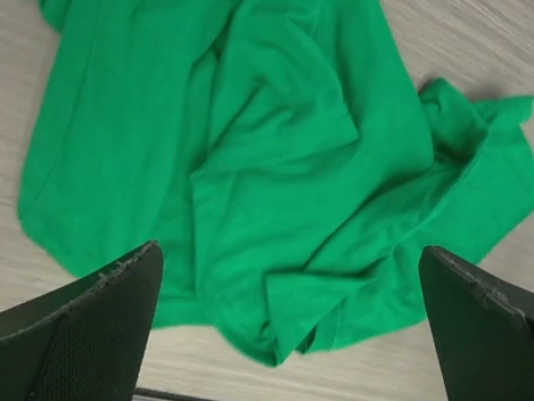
From the jaws, how far left or right is the green cloth at (x=233, y=117)?

Left 4.7 cm.

Tell me the along-axis distance from the gripper's tips to the green cloth at (x=233, y=117).

17.2 cm.

